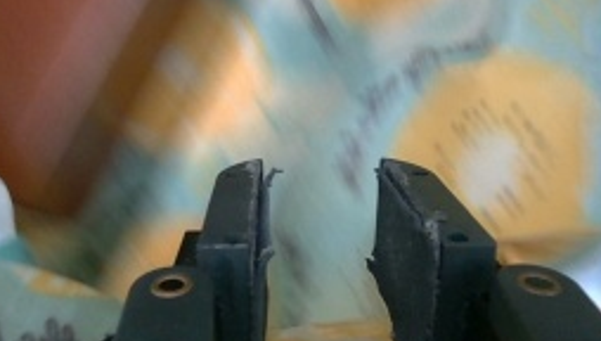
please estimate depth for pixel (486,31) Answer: Roughly 0.178 m.
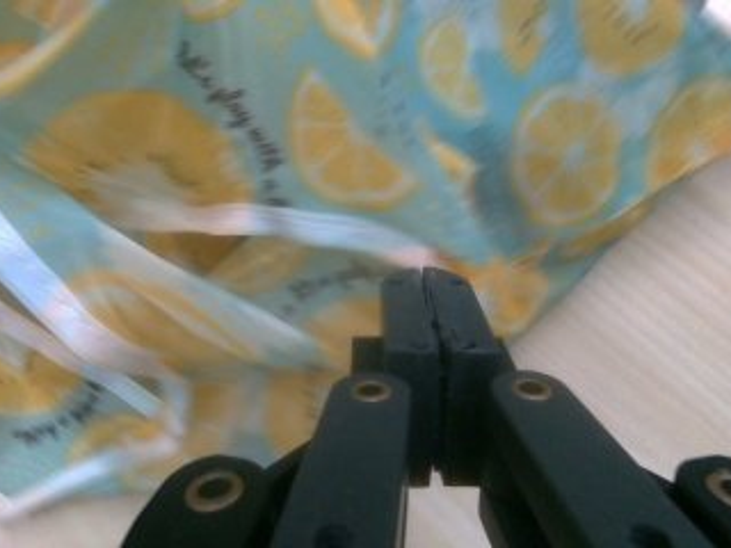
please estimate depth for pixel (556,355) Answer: Roughly 0.199 m.
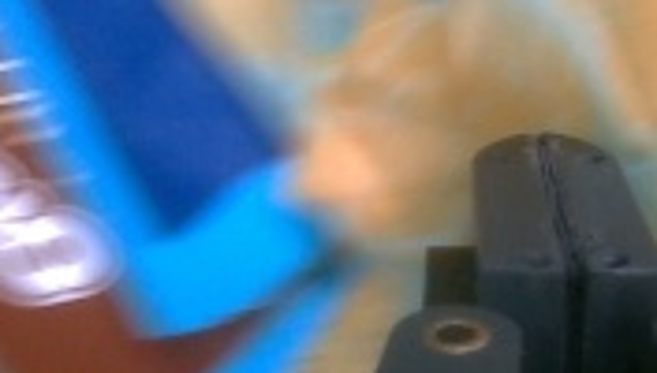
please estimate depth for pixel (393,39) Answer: Roughly 0.159 m.
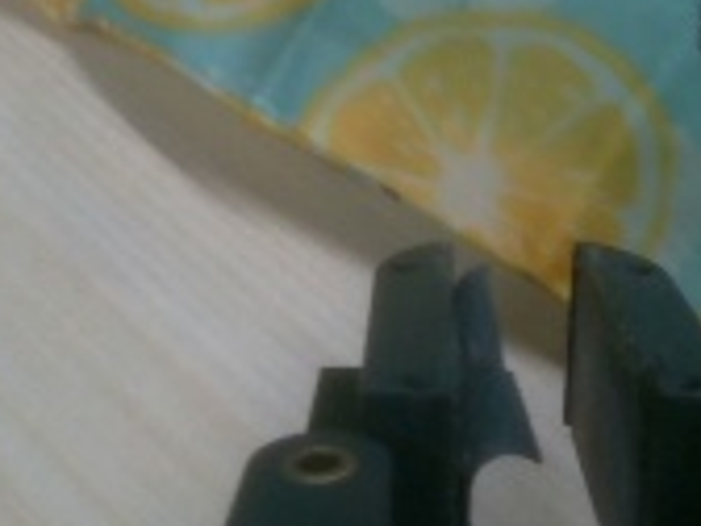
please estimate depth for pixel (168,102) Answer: Roughly 0.158 m.
